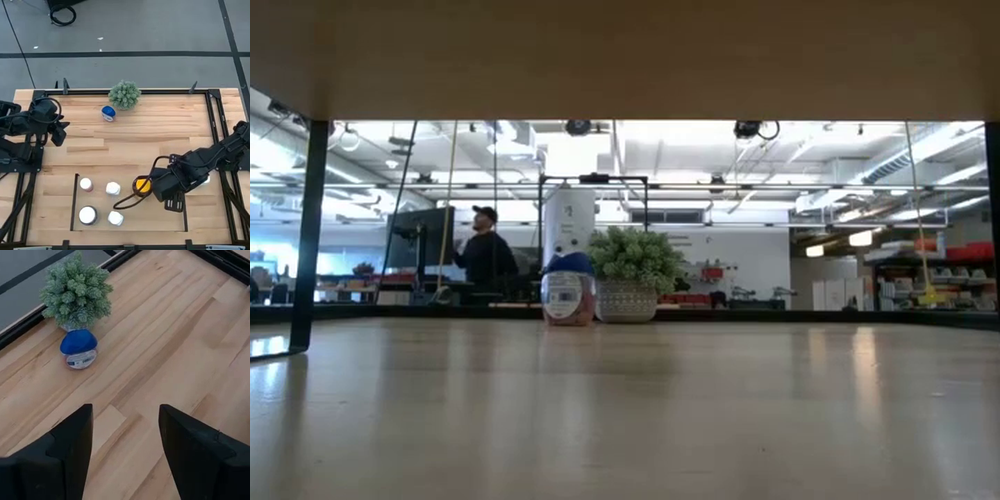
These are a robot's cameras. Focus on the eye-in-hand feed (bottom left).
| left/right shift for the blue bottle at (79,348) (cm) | left: 6.2 |
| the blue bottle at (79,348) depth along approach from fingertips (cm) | 30.4 |
